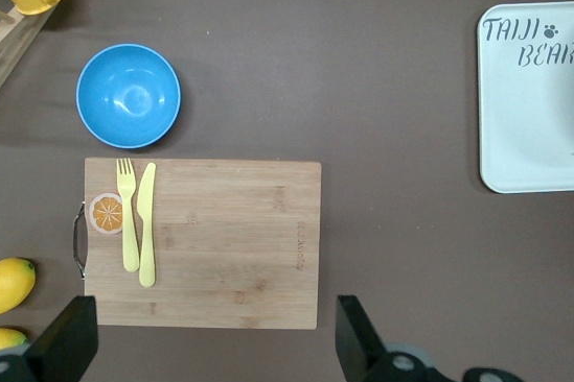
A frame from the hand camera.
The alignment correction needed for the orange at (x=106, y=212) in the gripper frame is 180 millimeters to the left and 57 millimeters down.
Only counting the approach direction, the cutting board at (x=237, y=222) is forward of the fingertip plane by 395 millimeters.
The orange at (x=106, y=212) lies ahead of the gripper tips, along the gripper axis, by 393 millimeters.
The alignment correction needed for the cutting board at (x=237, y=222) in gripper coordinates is 3 millimeters to the right and 72 millimeters down.
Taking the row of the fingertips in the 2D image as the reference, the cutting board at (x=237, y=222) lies above it.
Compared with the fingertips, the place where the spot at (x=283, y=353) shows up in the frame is lower.
